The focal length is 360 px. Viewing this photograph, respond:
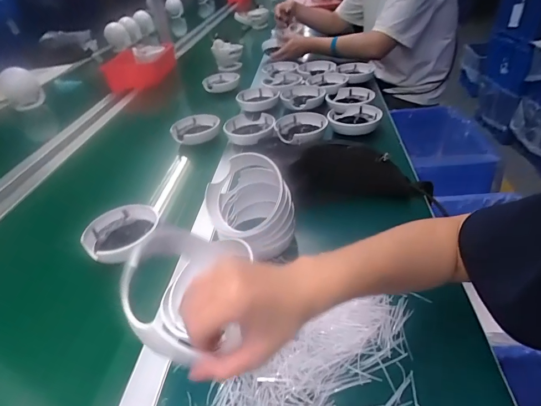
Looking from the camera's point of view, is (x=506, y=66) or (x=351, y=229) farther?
(x=506, y=66)

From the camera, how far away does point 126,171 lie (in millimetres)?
1817

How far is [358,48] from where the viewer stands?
3.852ft

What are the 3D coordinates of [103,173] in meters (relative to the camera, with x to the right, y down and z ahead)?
(-0.821, -0.146, 1.768)

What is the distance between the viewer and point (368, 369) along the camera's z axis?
14.87 inches

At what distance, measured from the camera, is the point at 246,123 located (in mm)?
879

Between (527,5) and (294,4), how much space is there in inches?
42.24

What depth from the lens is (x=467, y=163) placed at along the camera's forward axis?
97.0cm

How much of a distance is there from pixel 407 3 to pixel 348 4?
53.4cm

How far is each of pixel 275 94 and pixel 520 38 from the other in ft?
4.943

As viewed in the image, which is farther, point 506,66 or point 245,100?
point 506,66

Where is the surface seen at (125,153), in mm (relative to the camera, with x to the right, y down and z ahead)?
(-710, -240, 1756)

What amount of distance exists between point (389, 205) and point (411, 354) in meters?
0.292

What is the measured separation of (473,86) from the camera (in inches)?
88.33

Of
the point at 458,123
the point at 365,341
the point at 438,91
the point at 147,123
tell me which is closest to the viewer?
the point at 365,341

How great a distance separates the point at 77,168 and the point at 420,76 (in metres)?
1.512

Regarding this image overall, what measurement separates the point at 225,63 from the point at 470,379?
4.267 feet

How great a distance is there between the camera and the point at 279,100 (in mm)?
935

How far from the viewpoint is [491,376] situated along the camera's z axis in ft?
1.171

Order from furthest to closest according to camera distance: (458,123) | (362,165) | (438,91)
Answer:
1. (438,91)
2. (458,123)
3. (362,165)

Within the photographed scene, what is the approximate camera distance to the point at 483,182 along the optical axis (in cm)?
104.3

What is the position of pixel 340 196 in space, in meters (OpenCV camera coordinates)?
(0.121, -0.011, 0.625)
